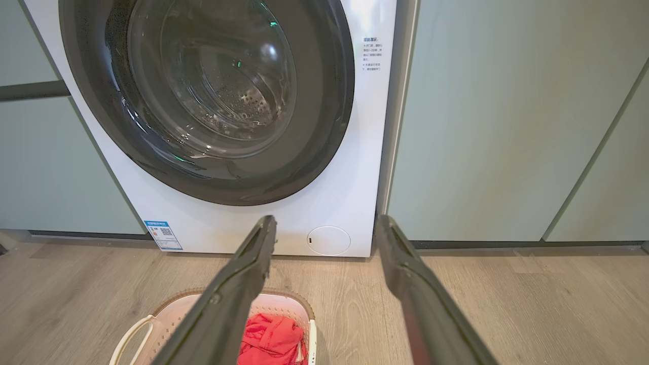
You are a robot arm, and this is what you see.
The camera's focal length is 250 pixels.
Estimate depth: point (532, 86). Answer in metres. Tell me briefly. The estimated depth of point (532, 86) from the camera is 0.443 m.
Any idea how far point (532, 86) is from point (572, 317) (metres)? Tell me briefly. Taking depth into account, point (532, 86) and point (572, 317) are 0.534 m apart.
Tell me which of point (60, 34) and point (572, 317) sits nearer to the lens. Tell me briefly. Of point (60, 34) and point (572, 317), the camera is closer to point (60, 34).
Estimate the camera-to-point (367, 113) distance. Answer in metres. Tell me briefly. The estimated depth of point (367, 113) from the camera is 0.460 m.
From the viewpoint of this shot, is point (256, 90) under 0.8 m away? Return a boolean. true
